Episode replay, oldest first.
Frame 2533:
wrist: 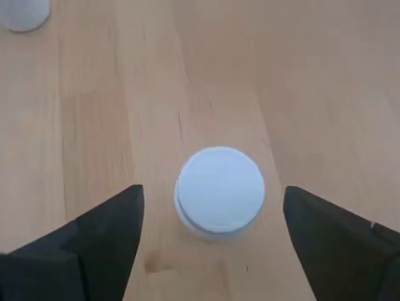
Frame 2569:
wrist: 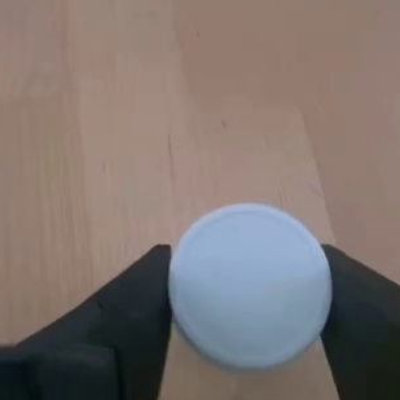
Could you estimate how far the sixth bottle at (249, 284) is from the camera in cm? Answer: 8.6
